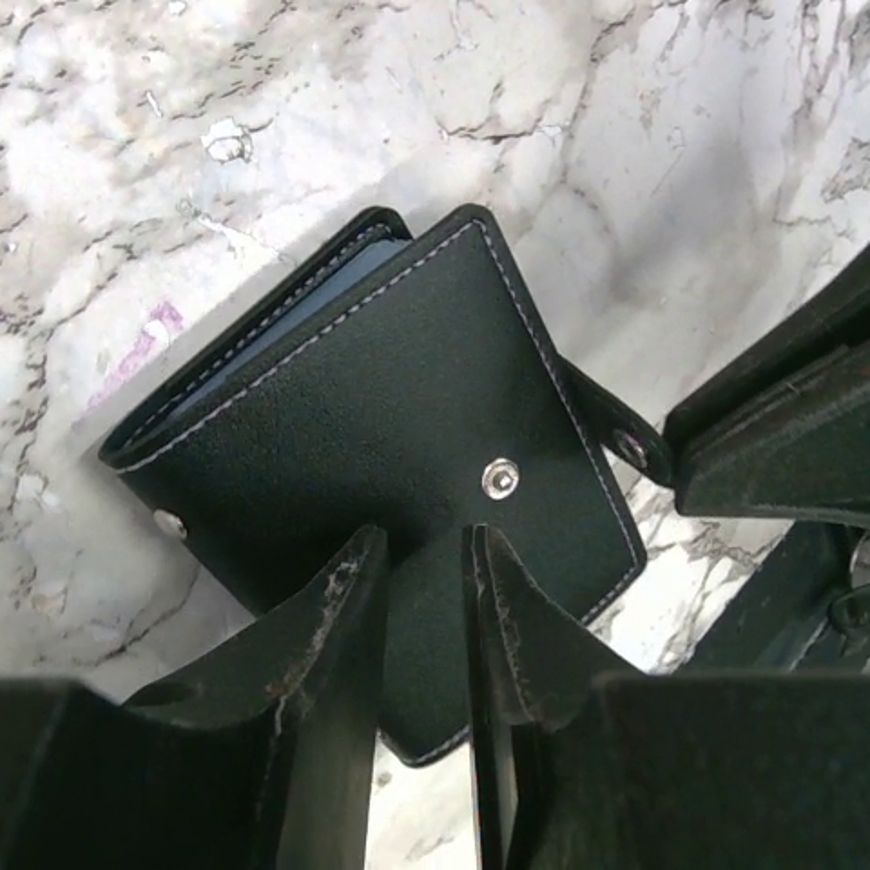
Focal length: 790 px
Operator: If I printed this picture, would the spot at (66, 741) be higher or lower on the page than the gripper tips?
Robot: lower
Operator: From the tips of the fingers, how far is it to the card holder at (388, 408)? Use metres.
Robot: 0.027
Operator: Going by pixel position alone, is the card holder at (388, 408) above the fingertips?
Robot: yes
